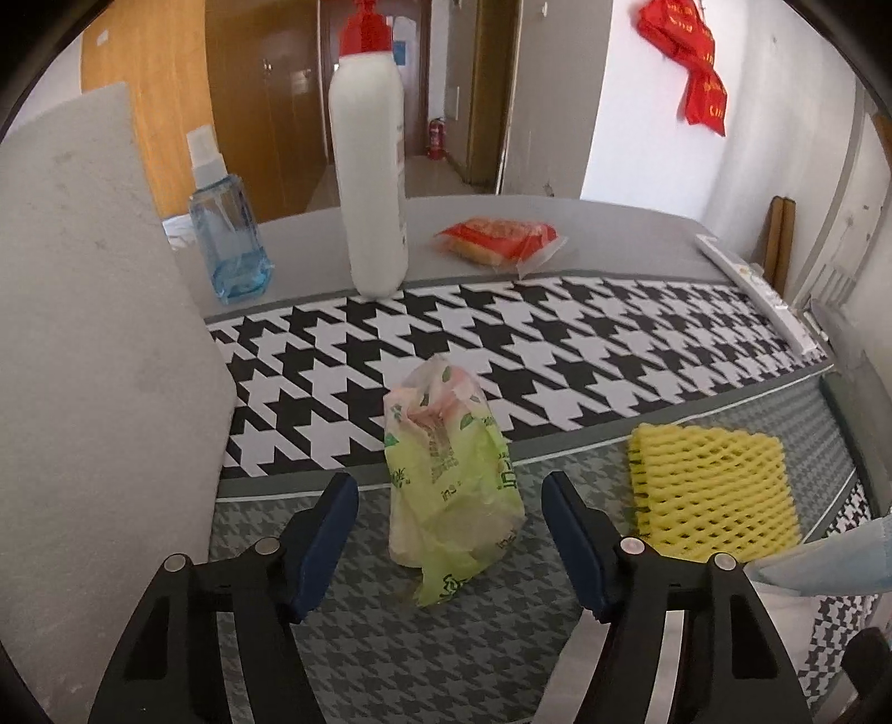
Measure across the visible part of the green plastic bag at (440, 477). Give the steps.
Physical size ≈ 4.1 cm
Edge pixels: (390, 491), (509, 459)
Apparent size = √((509 − 390)² + (491 − 459)²) = 123 px
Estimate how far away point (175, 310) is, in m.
0.098
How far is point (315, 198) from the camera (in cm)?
218.7
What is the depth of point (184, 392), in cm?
10.5
